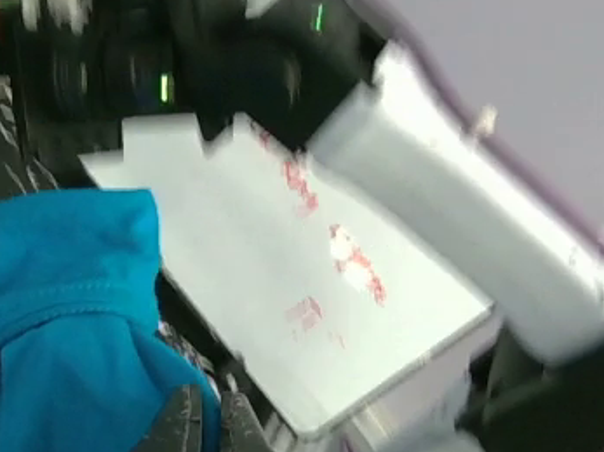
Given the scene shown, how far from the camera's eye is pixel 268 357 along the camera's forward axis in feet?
2.37

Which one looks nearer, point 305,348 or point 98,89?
point 98,89

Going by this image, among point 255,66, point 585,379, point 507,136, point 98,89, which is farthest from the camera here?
point 507,136

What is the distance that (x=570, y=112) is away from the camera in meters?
0.63

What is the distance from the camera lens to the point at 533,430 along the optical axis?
382mm

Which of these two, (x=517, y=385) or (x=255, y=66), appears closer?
(x=255, y=66)

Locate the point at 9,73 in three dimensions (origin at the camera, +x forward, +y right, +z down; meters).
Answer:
(0.400, -0.175, -0.091)

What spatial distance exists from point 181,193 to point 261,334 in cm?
17.2

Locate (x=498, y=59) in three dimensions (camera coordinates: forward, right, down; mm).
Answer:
(631, 168, -142)

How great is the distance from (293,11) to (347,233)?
39.7 cm

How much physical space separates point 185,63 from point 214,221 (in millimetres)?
342

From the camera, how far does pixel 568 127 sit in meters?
0.63

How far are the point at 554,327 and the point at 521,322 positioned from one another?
0.053 ft

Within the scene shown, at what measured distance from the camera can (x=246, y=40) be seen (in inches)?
13.14

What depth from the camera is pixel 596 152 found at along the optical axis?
2.075ft

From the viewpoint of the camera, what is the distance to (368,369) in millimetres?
750

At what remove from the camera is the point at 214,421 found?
11.5 cm

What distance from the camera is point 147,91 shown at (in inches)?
14.73

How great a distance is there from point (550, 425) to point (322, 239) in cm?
36.4

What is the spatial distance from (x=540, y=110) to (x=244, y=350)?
1.194ft

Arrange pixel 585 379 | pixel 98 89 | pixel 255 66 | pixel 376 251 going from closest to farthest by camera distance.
pixel 255 66 < pixel 585 379 < pixel 98 89 < pixel 376 251

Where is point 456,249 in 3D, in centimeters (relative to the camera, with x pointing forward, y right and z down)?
(36.4, 7.9, 1.3)

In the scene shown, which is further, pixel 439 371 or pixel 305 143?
pixel 439 371
